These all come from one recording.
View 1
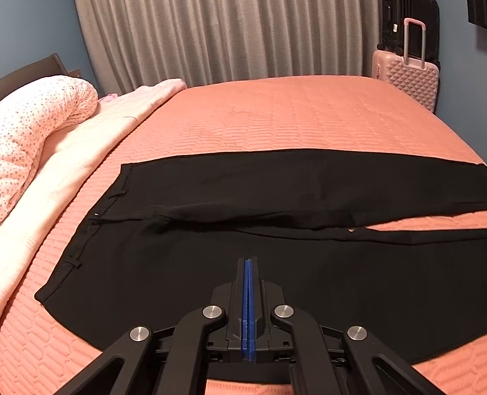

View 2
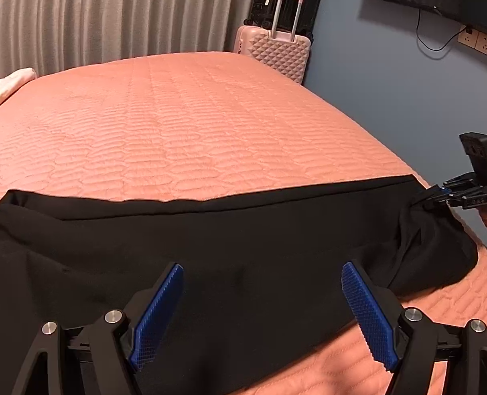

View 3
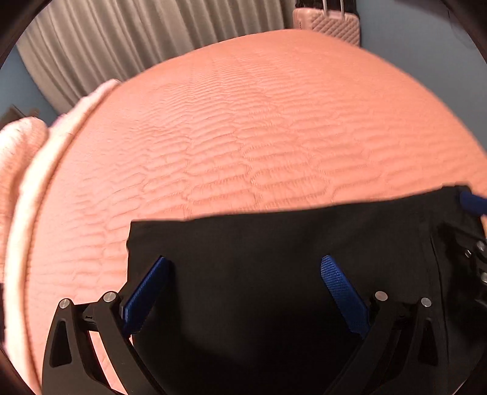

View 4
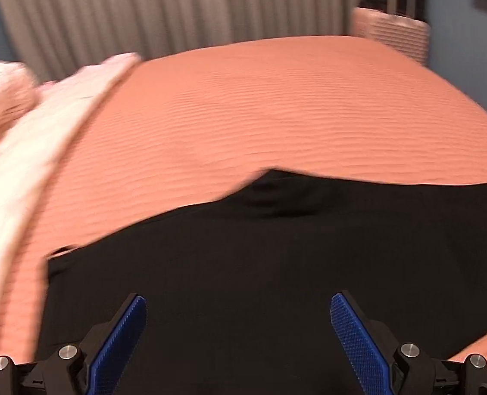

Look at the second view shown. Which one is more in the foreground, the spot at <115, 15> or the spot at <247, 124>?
spot at <247, 124>
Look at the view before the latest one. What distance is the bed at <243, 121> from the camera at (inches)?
8.7
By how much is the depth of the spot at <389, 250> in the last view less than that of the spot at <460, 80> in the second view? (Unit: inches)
11.5
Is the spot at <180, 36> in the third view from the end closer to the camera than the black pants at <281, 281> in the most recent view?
nope
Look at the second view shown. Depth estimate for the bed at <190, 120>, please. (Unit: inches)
18.6
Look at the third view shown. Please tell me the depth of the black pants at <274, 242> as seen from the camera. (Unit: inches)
5.4
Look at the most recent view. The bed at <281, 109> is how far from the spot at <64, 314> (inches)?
20.6
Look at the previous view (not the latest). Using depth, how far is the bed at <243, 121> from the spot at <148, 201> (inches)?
5.8
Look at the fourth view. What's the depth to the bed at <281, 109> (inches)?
20.9
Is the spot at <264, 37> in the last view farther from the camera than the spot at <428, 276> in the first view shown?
yep
